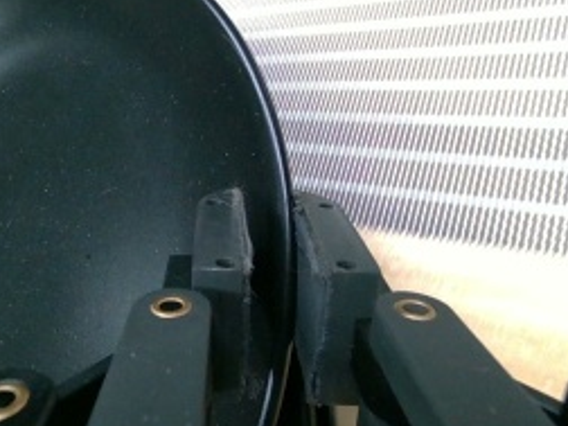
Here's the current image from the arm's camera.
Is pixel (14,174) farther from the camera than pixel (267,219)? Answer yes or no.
Yes
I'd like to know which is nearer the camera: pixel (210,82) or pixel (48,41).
pixel (210,82)
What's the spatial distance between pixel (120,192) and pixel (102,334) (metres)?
0.046
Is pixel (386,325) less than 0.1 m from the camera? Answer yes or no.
Yes
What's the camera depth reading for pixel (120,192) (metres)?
0.156
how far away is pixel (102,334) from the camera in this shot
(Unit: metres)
0.138
